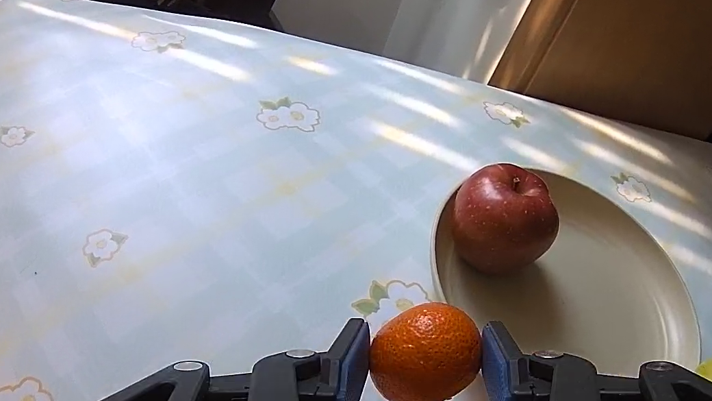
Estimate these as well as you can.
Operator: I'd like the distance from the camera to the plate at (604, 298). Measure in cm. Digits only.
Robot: 33
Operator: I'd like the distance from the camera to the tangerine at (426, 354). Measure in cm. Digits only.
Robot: 15
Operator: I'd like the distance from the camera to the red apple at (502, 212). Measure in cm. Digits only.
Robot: 27
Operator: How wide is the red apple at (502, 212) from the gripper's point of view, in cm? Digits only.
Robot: 6
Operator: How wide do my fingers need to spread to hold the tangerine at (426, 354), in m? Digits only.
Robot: 0.04
